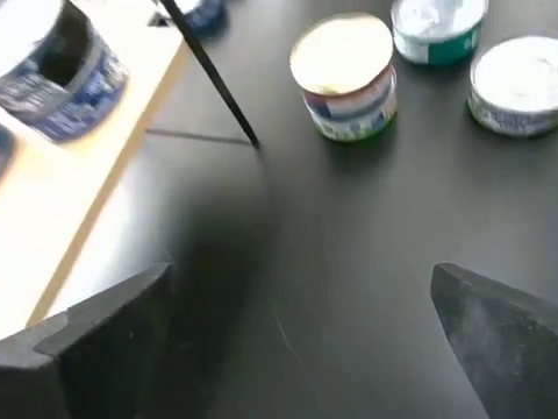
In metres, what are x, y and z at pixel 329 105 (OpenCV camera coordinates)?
(0.043, -0.089, 0.323)

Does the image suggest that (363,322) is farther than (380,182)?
No

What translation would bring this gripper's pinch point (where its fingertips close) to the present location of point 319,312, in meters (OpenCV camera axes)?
(0.025, 0.065, 0.201)

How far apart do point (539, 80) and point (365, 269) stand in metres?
0.205

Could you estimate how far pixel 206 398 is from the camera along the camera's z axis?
307 millimetres

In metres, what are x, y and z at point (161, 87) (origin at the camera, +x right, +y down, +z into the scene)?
(-0.085, -0.087, 0.267)

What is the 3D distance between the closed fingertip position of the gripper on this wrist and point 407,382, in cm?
21.0

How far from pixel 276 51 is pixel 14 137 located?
0.295 meters

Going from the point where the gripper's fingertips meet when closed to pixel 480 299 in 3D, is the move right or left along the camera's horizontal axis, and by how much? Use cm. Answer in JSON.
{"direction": "right", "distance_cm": 3.8}

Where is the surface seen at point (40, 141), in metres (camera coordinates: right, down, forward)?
(-0.179, -0.051, 0.275)

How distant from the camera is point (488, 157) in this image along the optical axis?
0.323m

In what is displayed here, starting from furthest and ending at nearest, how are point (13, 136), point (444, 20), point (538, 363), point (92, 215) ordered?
1. point (444, 20)
2. point (13, 136)
3. point (92, 215)
4. point (538, 363)

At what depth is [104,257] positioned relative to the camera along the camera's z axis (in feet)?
1.313

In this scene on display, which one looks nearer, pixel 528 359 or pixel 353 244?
pixel 528 359

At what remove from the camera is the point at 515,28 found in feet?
1.208

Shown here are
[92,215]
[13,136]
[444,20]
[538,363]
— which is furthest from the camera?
[444,20]

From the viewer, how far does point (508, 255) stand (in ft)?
0.940

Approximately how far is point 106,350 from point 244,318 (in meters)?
0.266

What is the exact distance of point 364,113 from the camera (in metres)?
0.331

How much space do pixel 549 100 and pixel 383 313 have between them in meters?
0.209

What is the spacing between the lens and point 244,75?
0.454 metres

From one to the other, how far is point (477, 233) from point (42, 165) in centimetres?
33.1

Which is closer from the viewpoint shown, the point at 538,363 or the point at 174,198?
the point at 538,363

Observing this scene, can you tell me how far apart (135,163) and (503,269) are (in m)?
0.391

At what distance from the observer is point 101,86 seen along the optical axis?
0.809 feet

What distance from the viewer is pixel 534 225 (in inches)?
11.42

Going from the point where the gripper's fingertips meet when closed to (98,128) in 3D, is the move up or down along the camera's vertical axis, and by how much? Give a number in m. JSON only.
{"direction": "up", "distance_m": 0.077}
